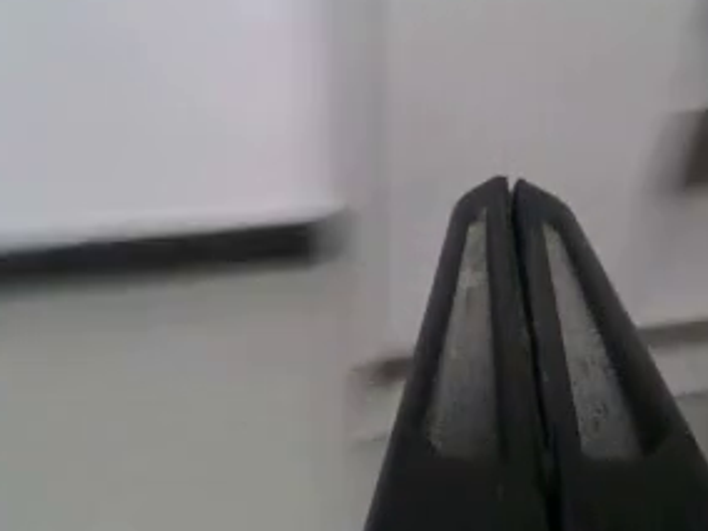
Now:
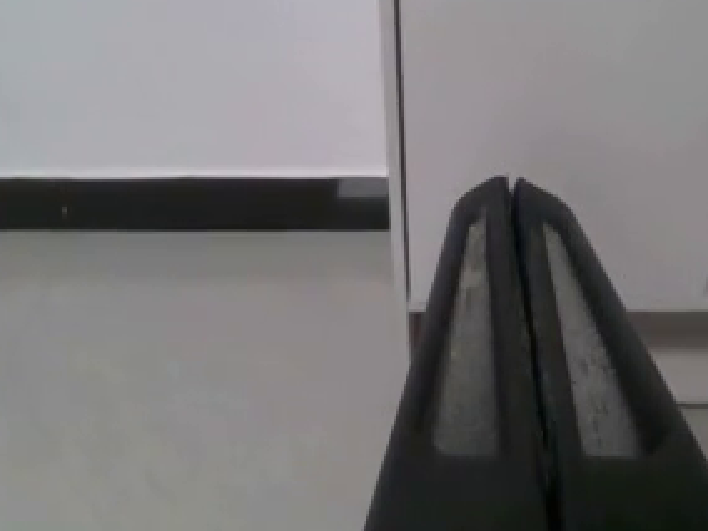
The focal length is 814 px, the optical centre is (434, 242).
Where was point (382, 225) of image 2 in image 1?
[320, 257]
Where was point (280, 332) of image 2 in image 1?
[237, 373]
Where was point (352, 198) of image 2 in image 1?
[290, 235]
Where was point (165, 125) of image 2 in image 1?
[102, 183]
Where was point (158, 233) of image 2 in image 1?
[98, 282]
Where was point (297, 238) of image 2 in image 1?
[239, 275]
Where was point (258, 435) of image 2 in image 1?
[233, 477]
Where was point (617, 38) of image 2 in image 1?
[556, 127]
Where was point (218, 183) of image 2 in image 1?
[157, 232]
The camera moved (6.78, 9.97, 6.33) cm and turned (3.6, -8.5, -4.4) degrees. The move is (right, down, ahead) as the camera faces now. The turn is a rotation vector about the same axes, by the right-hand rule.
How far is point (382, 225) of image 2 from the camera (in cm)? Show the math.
Same point in image 1: (320, 257)
Lens distortion: small
Without the rotation = (320, 257) rotated by (-3.6, 8.5, 4.4) degrees = (438, 304)
Shift in y = 304 − 225 = 79 px
Pixels from centre = 304 − 242 = 62 px
Depth = (focal length × move down − pixels from centre × move ahead) ÷ shift = (814 × 9.97 − 62 × 6.33) ÷ 79 = (8115.58 − 392.46) ÷ 79 = 7723.12 ÷ 79 = 97.8 cm
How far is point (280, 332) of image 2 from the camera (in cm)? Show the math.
Same point in image 1: (237, 373)
Lens distortion: small
Without the rotation = (237, 373) rotated by (-3.6, 8.5, 4.4) degrees = (349, 411)
Shift in y = 411 − 332 = 79 px
Pixels from centre = 411 − 242 = 169 px
Depth = (focal length × move down − pixels from centre × move ahead) ÷ shift = (814 × 9.97 − 169 × 6.33) ÷ 79 = (8115.58 − 1069.77) ÷ 79 = 7045.81 ÷ 79 = 89.2 cm
